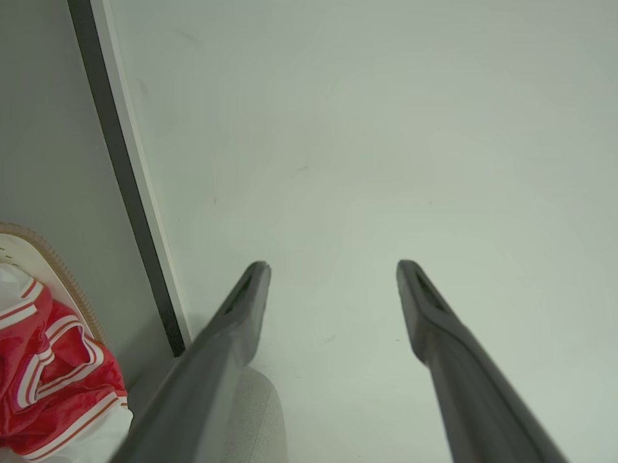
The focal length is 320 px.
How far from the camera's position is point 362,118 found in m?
0.530

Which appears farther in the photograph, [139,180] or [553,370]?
[553,370]

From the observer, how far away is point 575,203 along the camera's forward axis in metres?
0.527

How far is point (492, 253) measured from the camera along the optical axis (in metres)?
0.600

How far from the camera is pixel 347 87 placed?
0.512 m

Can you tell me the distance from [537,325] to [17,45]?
1.056 meters

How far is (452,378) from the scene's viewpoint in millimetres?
66

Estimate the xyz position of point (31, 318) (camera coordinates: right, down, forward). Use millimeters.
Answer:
(-287, 91, 325)

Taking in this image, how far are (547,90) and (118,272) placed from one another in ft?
2.790

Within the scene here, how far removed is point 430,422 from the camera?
86.9 cm

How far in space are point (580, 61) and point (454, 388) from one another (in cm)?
60.0

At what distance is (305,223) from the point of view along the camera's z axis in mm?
637

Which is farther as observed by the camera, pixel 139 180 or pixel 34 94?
pixel 139 180

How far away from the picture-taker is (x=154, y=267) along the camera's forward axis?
0.741m

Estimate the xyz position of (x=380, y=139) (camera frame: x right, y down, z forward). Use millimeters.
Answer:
(124, -158, 541)

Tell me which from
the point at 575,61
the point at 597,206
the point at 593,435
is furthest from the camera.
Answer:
the point at 593,435

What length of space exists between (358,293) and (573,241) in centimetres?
43.0

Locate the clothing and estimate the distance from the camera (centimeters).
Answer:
(2,366), 31.8 centimeters
